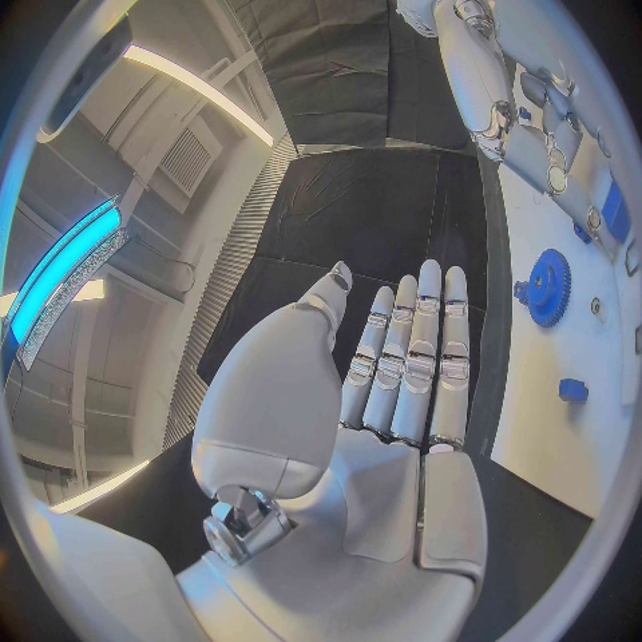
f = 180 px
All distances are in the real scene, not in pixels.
Please determine how far apart pixel (296, 296) and pixel (348, 339) are. No need to be exact.
Answer: 0.3m
Please determine how far apart pixel (195, 182) and pixel (284, 163) are. No need to be exact.
Answer: 0.8m
Please determine how far apart pixel (266, 187) and pixel (296, 131) are. No need to be exact.
Answer: 0.5m
How far is pixel (195, 182) from me, looking through this camera? No need to be exact.
Answer: 1.2m
Camera-to-pixel (266, 187) range? No need to be exact.
Answer: 1.4m
